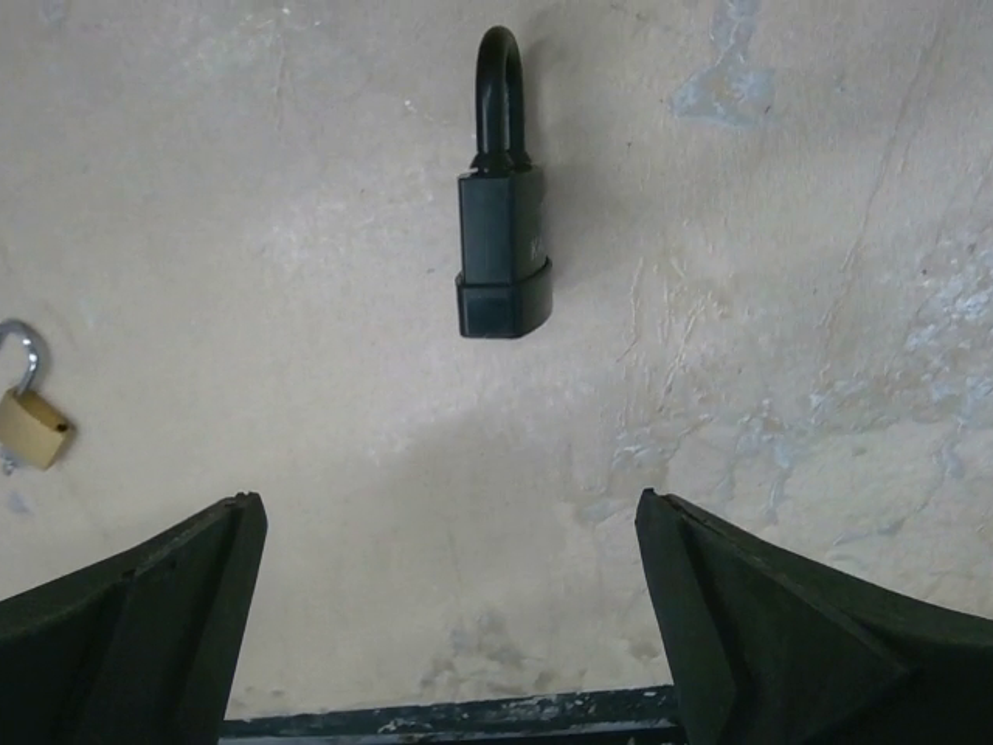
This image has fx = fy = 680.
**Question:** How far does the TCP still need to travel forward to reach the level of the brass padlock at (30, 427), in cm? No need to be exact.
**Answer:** about 13cm

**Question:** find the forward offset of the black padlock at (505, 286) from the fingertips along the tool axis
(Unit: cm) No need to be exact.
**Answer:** about 7cm

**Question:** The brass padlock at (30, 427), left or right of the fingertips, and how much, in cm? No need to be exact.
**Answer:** left by 22cm

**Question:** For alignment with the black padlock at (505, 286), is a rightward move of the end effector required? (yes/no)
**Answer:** yes

